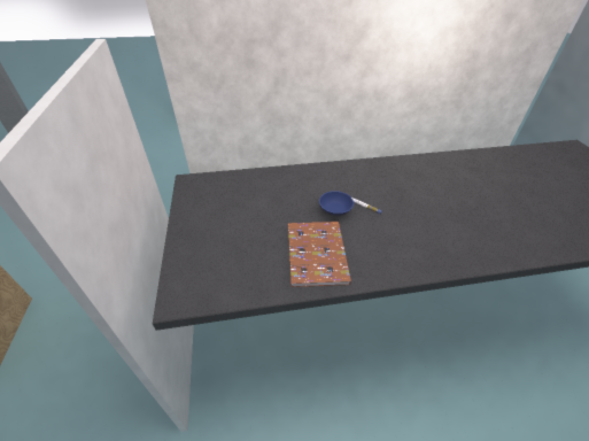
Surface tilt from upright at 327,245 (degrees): 90
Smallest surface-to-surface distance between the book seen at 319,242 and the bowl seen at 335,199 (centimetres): 2.0
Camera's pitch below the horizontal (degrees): 43
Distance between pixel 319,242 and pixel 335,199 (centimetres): 17.8
